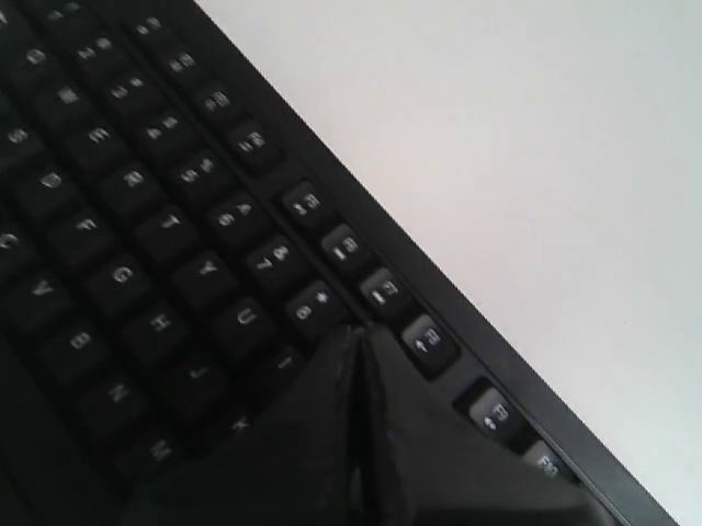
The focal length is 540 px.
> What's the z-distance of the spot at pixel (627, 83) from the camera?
23.3 centimeters
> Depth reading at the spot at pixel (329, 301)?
16.1 centimeters
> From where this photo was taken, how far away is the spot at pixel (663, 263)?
20.6 centimeters
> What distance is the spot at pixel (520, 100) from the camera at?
22.2 centimeters
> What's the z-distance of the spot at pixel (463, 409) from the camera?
15.5 centimeters
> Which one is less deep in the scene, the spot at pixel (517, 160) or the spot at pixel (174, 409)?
the spot at pixel (174, 409)
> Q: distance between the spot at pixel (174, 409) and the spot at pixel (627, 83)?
21.8 centimeters
